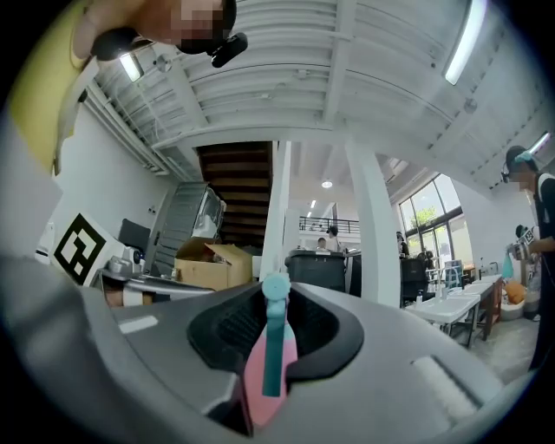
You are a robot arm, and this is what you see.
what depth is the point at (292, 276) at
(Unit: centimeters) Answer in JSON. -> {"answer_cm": 108.2}
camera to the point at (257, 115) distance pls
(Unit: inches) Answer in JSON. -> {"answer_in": 53.6}
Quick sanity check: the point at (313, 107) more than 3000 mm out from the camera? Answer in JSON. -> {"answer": false}
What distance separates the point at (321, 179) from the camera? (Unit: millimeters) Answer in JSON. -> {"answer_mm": 5961}
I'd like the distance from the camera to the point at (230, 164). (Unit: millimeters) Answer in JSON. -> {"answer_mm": 1945}
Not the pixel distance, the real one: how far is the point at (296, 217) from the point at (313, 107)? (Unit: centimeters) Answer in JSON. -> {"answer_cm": 166.3}
